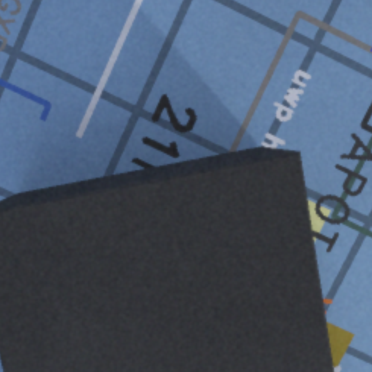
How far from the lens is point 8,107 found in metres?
0.22

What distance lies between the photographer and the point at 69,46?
0.715ft

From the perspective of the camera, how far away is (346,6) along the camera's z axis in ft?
0.73

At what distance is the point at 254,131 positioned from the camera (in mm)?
224

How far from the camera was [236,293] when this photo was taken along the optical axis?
164mm

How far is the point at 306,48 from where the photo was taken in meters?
0.22

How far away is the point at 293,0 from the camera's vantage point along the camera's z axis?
0.723 ft

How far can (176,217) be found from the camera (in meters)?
0.16

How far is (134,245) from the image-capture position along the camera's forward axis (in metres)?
0.16
